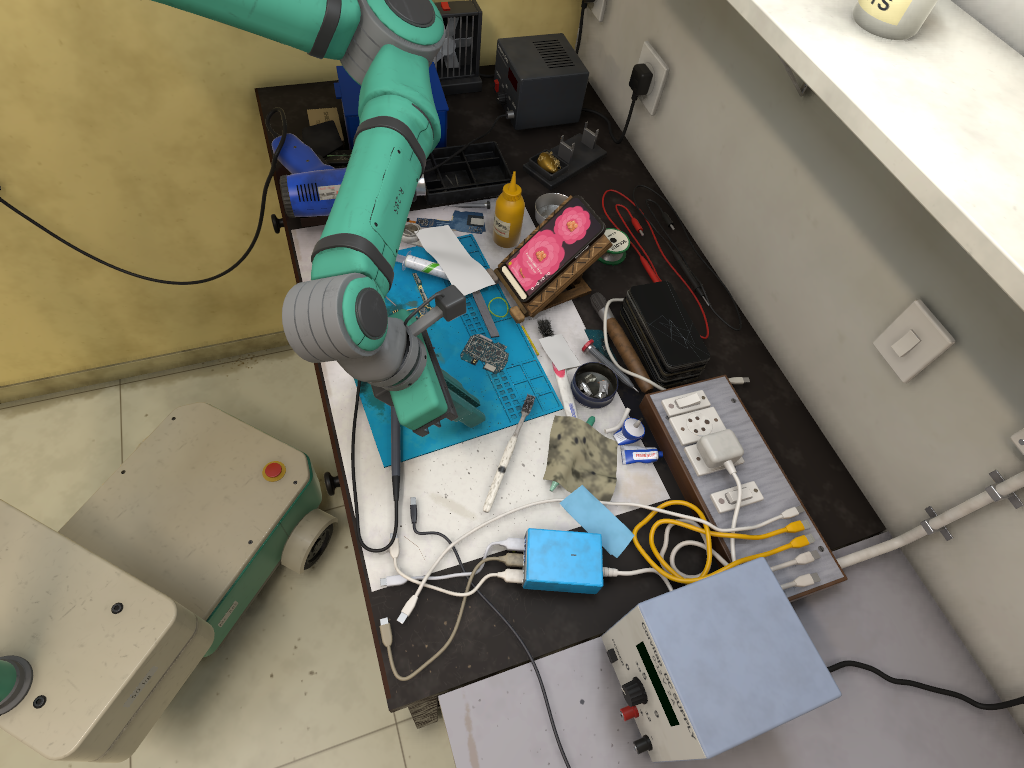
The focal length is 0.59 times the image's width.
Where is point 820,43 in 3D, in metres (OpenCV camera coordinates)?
(0.249, -0.275, 0.499)

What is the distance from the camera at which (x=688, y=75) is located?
949mm

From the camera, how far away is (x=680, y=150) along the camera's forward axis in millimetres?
1012

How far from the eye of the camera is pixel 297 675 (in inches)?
51.19

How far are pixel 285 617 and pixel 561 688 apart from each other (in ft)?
3.03

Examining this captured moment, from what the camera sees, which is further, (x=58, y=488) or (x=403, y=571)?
(x=58, y=488)

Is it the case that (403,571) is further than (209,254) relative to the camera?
No

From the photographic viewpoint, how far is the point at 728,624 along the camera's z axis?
54.3 cm

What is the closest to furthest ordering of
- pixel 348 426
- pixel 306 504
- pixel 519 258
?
pixel 348 426, pixel 519 258, pixel 306 504

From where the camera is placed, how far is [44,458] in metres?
1.50

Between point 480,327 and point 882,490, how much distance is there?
0.56m

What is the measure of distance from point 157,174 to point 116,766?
3.758 ft

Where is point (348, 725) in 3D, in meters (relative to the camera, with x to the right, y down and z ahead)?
(-0.334, 0.698, 1.261)

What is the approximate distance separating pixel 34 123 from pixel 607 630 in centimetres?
122.5

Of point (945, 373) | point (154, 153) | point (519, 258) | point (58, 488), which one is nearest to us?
point (945, 373)

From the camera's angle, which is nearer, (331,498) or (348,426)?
(348,426)

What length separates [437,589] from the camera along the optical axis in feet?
2.23

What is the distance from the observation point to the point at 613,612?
69.1 cm

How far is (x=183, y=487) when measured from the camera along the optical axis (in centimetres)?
126.7

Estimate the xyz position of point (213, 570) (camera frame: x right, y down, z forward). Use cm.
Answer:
(-57.4, 35.8, 118.6)

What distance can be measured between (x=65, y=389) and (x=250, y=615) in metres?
0.80

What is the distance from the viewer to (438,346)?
857mm

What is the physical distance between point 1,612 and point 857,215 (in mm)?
1311
